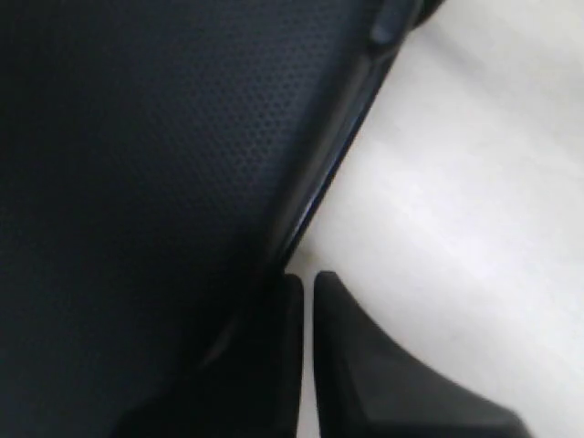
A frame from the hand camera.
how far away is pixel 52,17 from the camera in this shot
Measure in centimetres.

11.7 cm

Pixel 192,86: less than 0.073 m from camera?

no

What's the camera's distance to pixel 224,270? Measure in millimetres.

111 mm

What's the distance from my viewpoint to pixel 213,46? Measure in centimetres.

10.7 cm

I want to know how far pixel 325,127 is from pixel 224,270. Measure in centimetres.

4.2 cm

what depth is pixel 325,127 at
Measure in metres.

0.105 m

